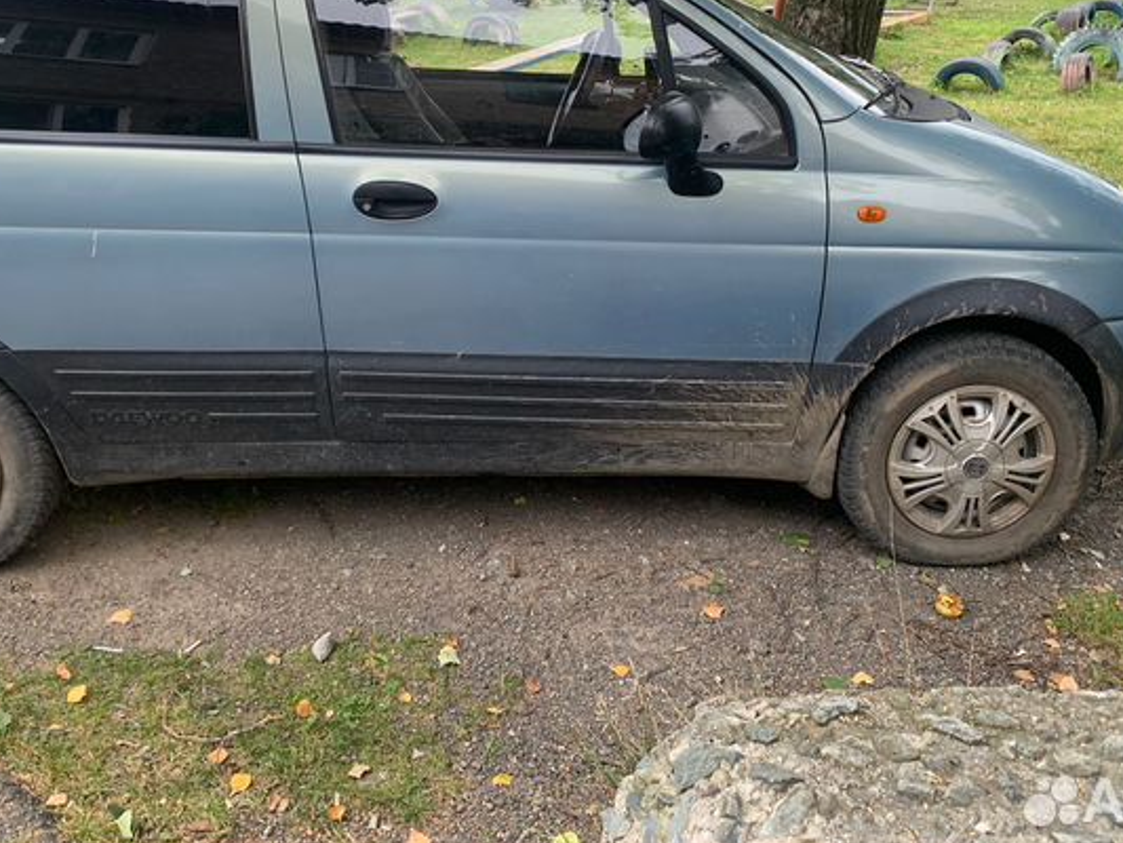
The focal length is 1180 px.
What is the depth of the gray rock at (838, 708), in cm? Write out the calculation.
Endpoints: (810, 716), (857, 698)
Actual size ≈ 10.8 cm
Apparent size = sqrt((857 - 810)^2 + (716 - 698)^2) = 50 px
Depth = focal length * actual size / apparent size = 1180 * 10.8 / 50 = 254.9 cm
